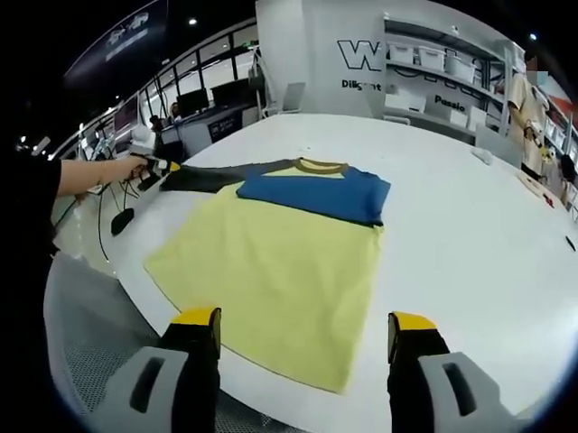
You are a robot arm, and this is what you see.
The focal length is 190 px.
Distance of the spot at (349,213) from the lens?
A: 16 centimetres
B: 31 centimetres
B
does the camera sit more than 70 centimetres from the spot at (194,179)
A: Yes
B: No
B
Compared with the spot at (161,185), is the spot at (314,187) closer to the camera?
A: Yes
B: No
A
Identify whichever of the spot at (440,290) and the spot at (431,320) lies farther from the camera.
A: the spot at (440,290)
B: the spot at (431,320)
A
